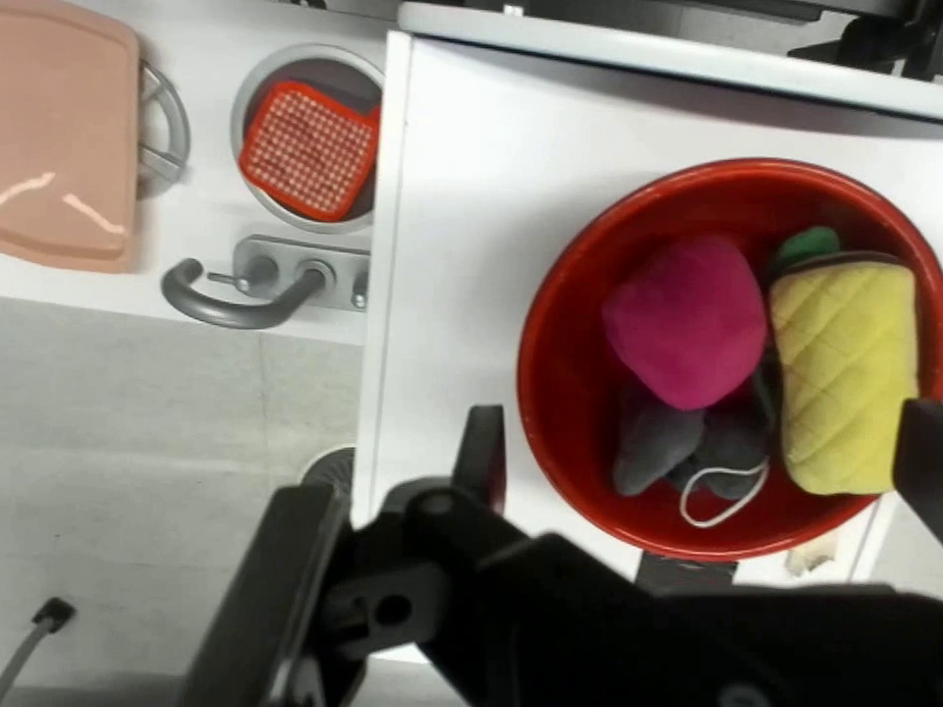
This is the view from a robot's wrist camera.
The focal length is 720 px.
What's the grasp width for the yellow soft toy? I need it in cm. Roughly is fine. 4
how big is the yellow soft toy lengthwise
I need it in cm. Roughly is fine. 8
